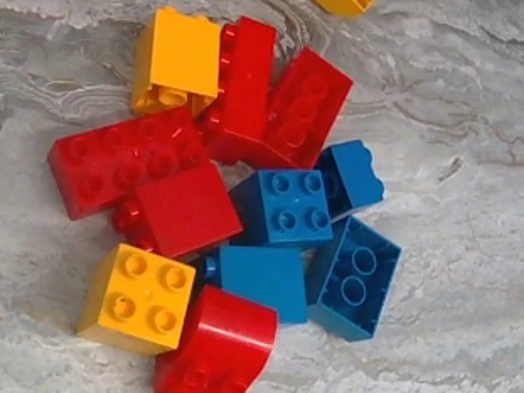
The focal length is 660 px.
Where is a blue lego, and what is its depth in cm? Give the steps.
Location: (352, 270)
Opposite edges: (330, 332), (366, 226)
Apparent span = sqrt((366 - 330)**2 + (332 - 226)**2) = 112 px
True span ~ 5.2 cm
Depth = focal length * true span / apparent span = 660 * 5.2 / 112 = 30.6 cm
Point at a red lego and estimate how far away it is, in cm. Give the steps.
Location: (228, 331)
Opposite edges: (182, 332), (253, 379)
Apparent span = sqrt((253 - 182)**2 + (379 - 332)**2) = 85 px
True span ~ 3.4 cm
Depth = focal length * true span / apparent span = 660 * 3.4 / 85 = 26.4 cm
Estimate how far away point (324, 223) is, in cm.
28.4
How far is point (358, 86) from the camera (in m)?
0.372
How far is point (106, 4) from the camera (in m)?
0.328
